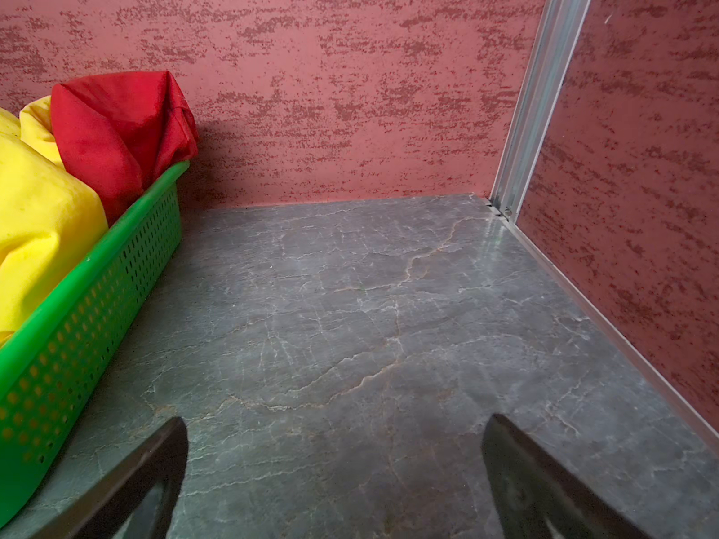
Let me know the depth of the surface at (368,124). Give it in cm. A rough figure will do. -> 42cm
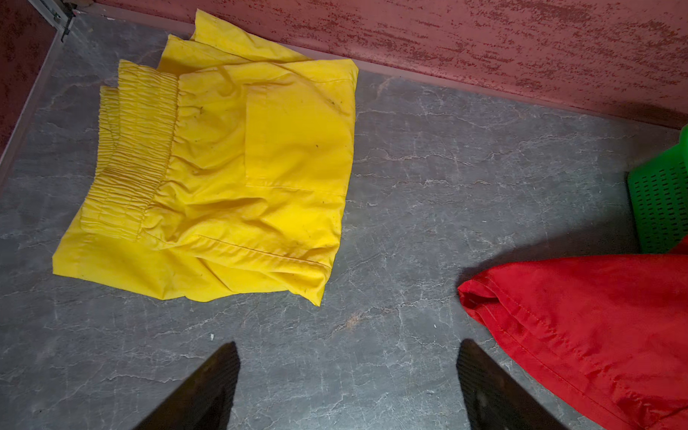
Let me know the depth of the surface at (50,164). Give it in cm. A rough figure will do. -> 29cm
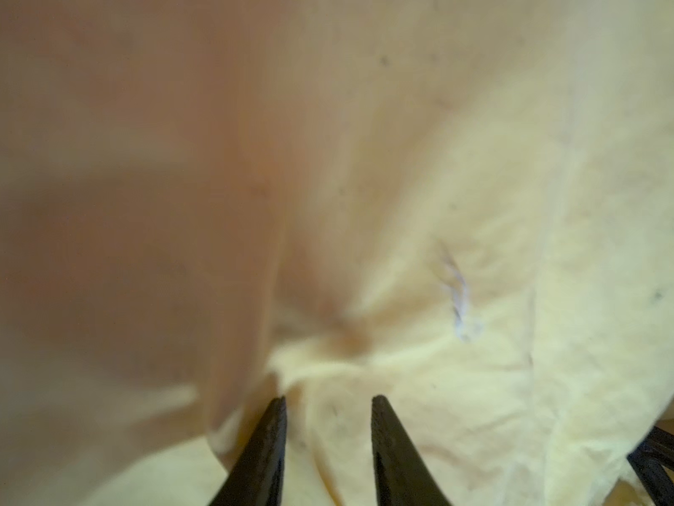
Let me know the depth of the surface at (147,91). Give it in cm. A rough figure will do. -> 6cm
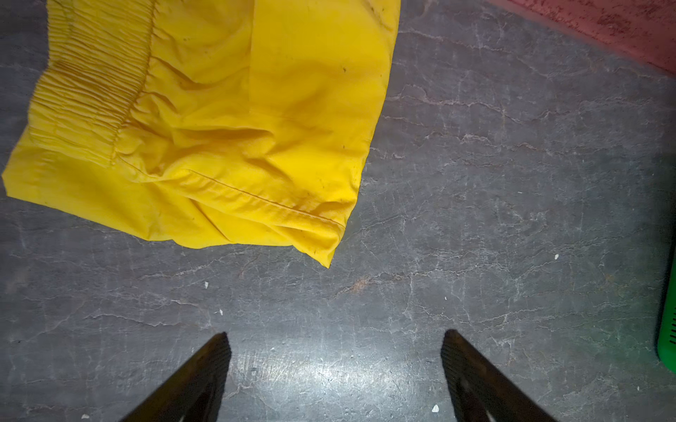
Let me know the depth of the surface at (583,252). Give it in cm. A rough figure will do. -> 32cm
